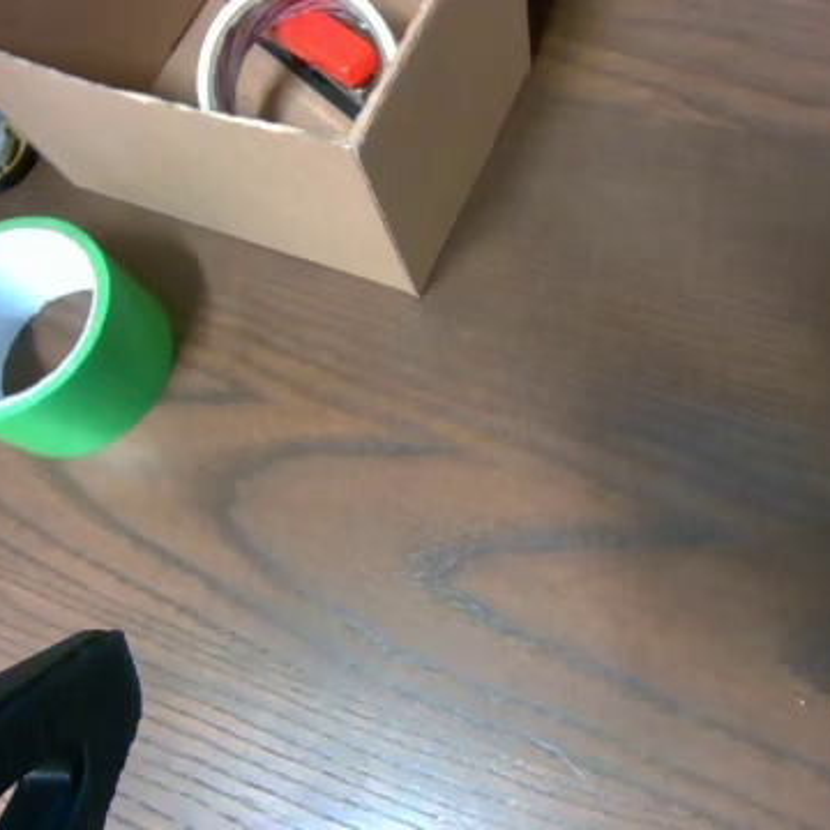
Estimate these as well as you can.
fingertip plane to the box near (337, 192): 20 centimeters
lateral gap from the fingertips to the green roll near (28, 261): 20 centimeters left
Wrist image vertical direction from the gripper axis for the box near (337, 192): up
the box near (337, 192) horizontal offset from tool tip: 5 centimeters left
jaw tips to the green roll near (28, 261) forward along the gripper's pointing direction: 24 centimeters
